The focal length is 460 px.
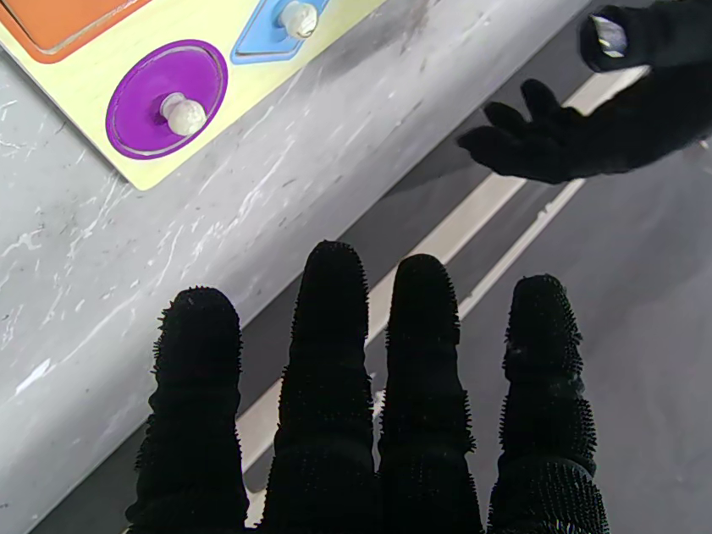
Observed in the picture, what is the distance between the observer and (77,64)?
136mm

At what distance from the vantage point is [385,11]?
250mm

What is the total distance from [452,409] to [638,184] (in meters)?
0.66

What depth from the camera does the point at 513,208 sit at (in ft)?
1.92

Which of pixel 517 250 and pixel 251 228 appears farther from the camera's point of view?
pixel 517 250

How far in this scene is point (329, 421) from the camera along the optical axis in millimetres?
92

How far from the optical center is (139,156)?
0.18 metres

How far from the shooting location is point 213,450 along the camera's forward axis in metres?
0.10

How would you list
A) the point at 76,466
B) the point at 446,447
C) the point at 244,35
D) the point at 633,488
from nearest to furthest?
1. the point at 446,447
2. the point at 244,35
3. the point at 76,466
4. the point at 633,488

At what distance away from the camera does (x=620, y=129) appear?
209 mm

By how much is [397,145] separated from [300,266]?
0.527 ft

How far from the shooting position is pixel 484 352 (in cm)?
53.8

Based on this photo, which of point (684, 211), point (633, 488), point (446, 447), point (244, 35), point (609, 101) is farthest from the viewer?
point (684, 211)

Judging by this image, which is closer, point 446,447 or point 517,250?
point 446,447

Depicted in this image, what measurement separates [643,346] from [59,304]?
2.027ft

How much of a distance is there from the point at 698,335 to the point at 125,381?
2.191 feet

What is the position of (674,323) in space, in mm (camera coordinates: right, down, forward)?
(432, 77, 576)

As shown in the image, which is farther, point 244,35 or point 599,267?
point 599,267

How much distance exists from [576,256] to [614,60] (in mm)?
437

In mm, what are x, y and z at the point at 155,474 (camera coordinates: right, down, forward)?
(-38, 40, 94)

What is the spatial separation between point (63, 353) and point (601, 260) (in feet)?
1.91

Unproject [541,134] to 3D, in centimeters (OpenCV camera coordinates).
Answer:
(9.4, -6.7, 22.5)

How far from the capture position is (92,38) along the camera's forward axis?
5.26 inches
